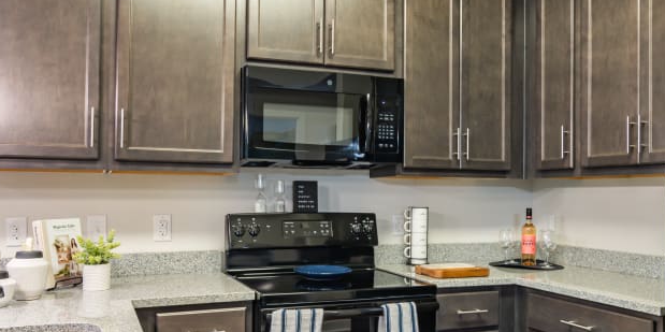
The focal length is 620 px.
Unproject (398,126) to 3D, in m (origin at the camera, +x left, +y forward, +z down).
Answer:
(-0.28, 2.63, -0.17)

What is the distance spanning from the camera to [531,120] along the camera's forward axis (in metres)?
2.83

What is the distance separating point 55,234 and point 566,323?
191 centimetres

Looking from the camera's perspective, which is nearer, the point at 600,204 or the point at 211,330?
the point at 211,330

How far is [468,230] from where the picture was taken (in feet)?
10.3

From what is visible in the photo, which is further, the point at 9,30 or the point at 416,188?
the point at 416,188

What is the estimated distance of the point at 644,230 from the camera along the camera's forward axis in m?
2.56

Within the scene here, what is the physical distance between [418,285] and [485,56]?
111 cm

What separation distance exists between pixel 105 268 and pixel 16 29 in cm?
87

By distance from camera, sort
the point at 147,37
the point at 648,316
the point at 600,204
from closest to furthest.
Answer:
the point at 648,316
the point at 147,37
the point at 600,204

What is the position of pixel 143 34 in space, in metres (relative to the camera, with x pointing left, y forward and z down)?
(0.69, 2.33, -0.48)

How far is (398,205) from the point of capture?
301 centimetres

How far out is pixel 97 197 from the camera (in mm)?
2565

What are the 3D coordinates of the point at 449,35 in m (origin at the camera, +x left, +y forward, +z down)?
(-0.52, 2.74, -0.58)

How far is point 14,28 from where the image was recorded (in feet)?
7.17

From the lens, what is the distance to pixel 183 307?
2120mm

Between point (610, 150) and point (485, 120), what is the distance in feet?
1.93

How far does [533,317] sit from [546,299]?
11 cm

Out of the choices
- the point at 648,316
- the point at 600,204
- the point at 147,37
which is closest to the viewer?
the point at 648,316

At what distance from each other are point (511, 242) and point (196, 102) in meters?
1.65

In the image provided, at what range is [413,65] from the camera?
268 cm

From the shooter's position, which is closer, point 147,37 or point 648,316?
point 648,316

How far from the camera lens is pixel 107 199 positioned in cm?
258
